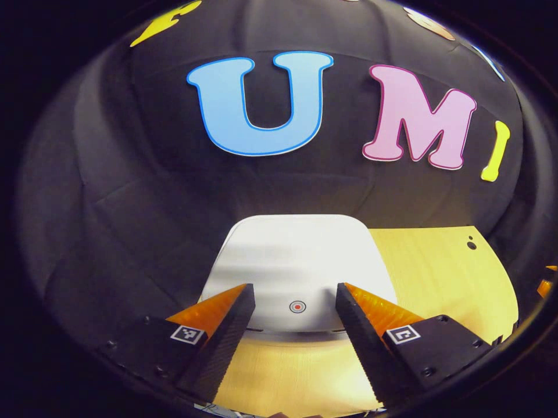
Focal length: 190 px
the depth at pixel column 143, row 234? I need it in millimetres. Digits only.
597
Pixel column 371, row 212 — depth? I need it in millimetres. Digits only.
580
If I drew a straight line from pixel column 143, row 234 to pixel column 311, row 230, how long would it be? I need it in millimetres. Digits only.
686
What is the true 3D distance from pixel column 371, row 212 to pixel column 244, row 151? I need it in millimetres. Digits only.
462
